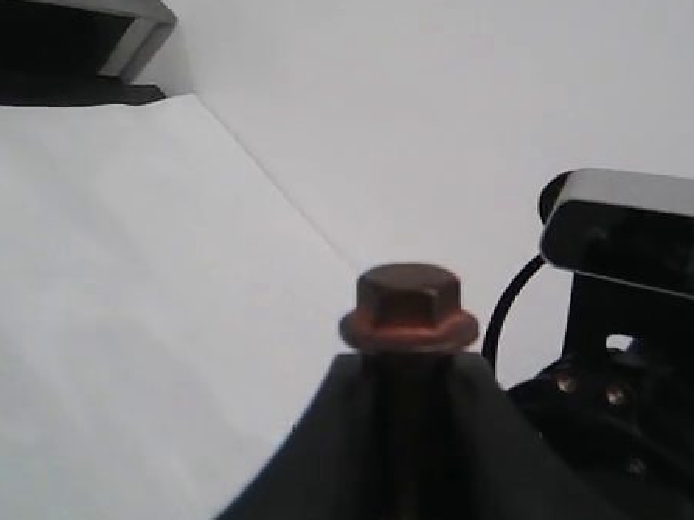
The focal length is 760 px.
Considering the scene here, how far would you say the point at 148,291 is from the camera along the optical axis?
523 millimetres

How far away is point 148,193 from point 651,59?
1.397ft

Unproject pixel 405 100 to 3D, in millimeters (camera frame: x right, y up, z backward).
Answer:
(55, 151, -709)

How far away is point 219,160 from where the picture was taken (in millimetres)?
735

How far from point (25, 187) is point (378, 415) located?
18.26 inches

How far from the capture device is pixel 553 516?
74 mm

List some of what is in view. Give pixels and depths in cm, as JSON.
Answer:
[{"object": "copper-coloured bolt", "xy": [410, 309], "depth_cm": 10.9}]

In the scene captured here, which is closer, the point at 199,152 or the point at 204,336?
the point at 204,336

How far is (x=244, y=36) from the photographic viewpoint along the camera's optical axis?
757 millimetres

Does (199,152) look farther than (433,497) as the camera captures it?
Yes

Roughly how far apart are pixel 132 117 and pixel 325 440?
2.064ft

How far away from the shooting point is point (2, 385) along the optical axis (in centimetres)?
39.6

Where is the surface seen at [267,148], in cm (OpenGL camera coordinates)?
(-8.0, 11.4, -77.7)

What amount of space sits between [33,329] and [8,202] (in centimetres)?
10.0

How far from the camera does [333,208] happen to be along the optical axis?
0.766 m

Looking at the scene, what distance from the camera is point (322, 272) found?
721 millimetres

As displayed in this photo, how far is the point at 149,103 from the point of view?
721 mm

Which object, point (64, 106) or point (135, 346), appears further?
point (64, 106)
